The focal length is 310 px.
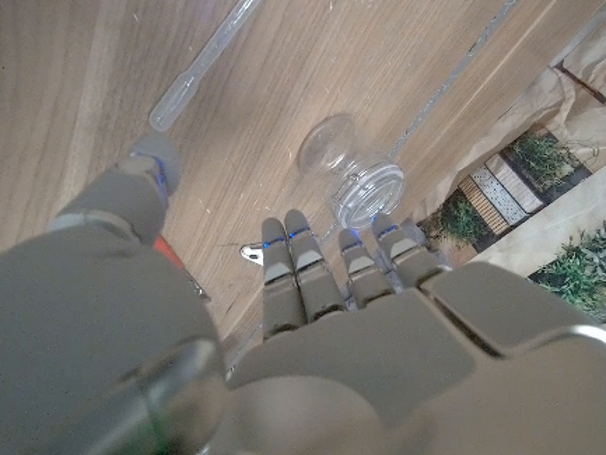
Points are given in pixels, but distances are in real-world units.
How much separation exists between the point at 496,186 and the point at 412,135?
0.253 metres

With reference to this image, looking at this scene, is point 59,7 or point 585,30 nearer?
point 59,7

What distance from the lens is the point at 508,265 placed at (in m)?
0.547

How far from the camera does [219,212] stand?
32.5 centimetres

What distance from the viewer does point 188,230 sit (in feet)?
1.052

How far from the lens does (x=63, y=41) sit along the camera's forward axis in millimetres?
167

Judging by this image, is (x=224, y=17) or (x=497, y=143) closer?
(x=224, y=17)

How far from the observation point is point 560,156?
19.63 inches

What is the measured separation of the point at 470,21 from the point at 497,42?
3.50 inches

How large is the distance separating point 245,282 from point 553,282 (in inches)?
20.28

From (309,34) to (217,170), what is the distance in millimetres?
127

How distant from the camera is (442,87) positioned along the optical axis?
386 mm

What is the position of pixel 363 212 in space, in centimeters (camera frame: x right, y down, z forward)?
(5.8, -1.3, 29.6)

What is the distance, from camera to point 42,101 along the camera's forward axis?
0.590 feet

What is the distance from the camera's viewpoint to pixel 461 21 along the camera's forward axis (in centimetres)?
31.4

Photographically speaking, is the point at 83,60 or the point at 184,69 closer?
the point at 83,60

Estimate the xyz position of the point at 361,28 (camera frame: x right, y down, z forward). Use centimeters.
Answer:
(4.9, -14.8, 25.5)

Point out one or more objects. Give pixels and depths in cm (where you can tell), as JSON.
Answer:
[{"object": "small clear jar", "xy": [350, 175]}, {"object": "pipette", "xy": [212, 51], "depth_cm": 20.4}]
